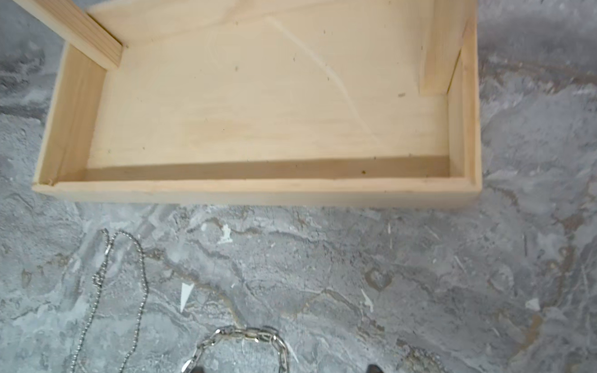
farther from lens, the spot at pixel 455,221 or the spot at pixel 247,109: spot at pixel 247,109
farther from lens, the spot at pixel 113,126 or the spot at pixel 265,82: spot at pixel 113,126
farther from lens, the spot at pixel 369,39 or the spot at pixel 459,64: spot at pixel 369,39
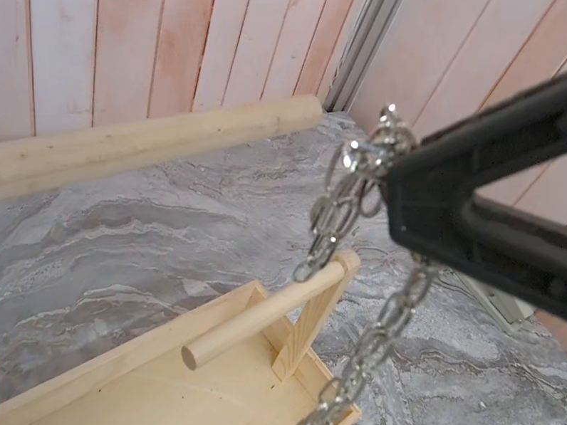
farther from lens, the spot at pixel 35,171 or the spot at pixel 403,105: spot at pixel 403,105
farther from lens, the spot at pixel 506,394 or the spot at pixel 22,295: spot at pixel 506,394
farther from lens, the spot at pixel 237,179 or the spot at pixel 449,73: spot at pixel 449,73
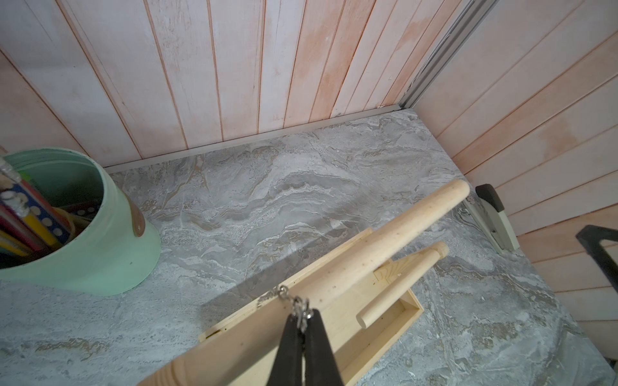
farther from lens, the spot at pixel 537,56 or the spot at pixel 473,139: spot at pixel 473,139
farther from lens, the spot at pixel 396,155 or the spot at pixel 176,208: spot at pixel 396,155
farther from lens, the spot at pixel 318,23 or the spot at pixel 519,84: spot at pixel 519,84
